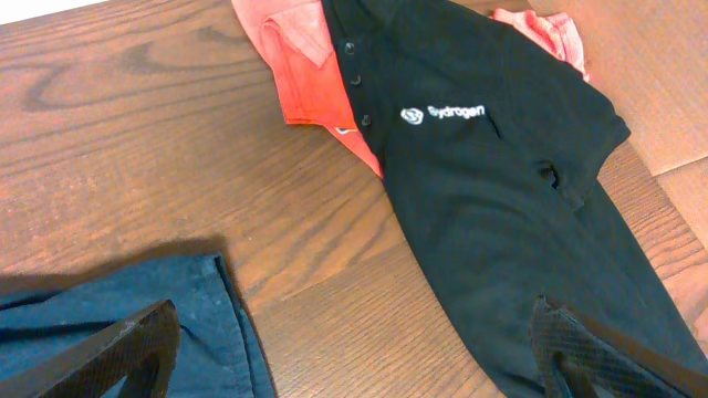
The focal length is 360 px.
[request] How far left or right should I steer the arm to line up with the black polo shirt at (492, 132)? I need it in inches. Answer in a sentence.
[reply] To line the gripper up with the black polo shirt at (492, 132), it needs to move 5.5 in right.
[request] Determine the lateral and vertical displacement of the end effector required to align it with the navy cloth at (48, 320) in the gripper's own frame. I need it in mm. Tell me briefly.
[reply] Move 220 mm left and 116 mm down.
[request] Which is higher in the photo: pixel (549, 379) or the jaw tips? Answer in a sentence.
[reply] The jaw tips are higher in the photo.
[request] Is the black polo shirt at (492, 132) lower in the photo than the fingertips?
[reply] No.
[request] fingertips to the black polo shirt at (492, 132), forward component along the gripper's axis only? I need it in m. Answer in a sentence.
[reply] The gripper's remaining advance to be level with the black polo shirt at (492, 132) is 0.282 m.
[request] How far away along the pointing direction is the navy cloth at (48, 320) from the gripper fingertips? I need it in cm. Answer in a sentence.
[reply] The approach-axis offset between the TCP and the navy cloth at (48, 320) is 12.4 cm.
